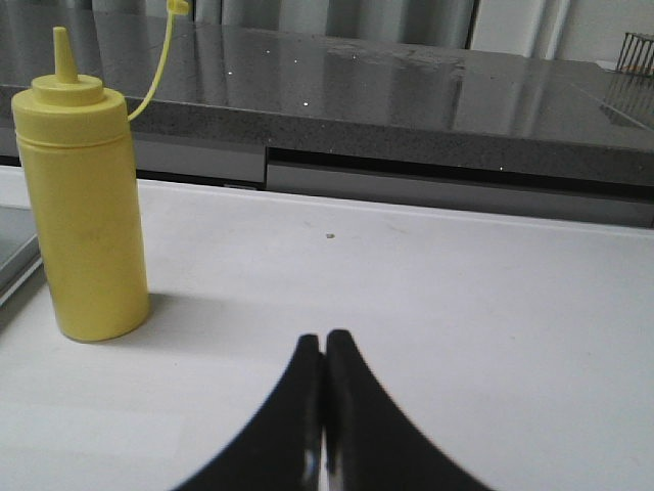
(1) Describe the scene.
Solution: A yellow squeeze bottle with a pointed nozzle stands on the left of a mostly empty white surface. Behind it is a dark, glossy countertop, and dark gripper tips reach in from the bottom of the view.
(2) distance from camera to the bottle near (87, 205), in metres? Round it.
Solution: 0.30 m.
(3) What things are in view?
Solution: A yellow squeeze bottle, a white tabletop, a dark glossy countertop behind it, part of a grey item at the left edge, and dark gripper tips.
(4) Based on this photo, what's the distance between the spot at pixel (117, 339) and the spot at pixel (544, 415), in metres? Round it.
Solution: 0.29 m.
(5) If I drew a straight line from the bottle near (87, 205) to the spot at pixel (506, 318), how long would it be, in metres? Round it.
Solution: 0.33 m.
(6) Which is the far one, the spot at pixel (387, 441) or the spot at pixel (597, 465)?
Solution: The spot at pixel (597, 465).
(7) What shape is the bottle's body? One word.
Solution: Cylindrical
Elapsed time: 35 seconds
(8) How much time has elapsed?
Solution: 35 seconds
